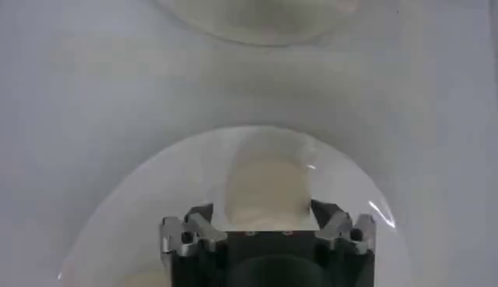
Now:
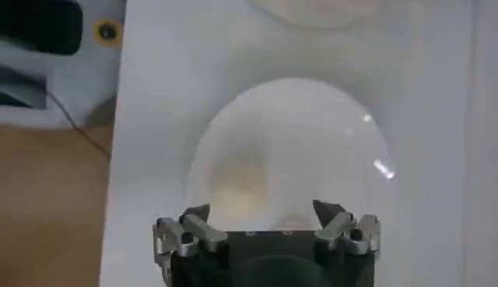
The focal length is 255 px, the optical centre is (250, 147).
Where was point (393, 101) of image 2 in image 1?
[414, 126]
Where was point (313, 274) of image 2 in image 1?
on the gripper
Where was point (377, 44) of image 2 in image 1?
[382, 41]
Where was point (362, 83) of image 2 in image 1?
[366, 103]
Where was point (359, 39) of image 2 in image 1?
[354, 36]
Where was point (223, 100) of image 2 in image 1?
[135, 153]
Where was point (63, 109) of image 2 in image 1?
out of view
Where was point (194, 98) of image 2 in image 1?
[81, 154]
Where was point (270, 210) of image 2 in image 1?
out of view
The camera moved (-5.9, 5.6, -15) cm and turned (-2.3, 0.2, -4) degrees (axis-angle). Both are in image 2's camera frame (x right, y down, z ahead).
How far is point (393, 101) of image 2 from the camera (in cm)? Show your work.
Match in image 1: (414, 126)
Lens distortion: small
Corrected for the turn = (414, 126) rotated by (2.3, -0.2, 4) degrees = (415, 127)
Shift in y = 127 - 101 = 26 px
Pixels from centre = 127 - 147 = -20 px
Depth = (focal length * move down - pixels from centre * move ahead) / shift = (255 * 5.6 - (-20) * (-15)) / 26 = (1428 - 300) / 26 = 1128 / 26 = 43.4 cm
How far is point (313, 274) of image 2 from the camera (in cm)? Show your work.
Match in image 1: it moves with the camera, so can't triangulate
Depth by eye ≈ 10.3 cm
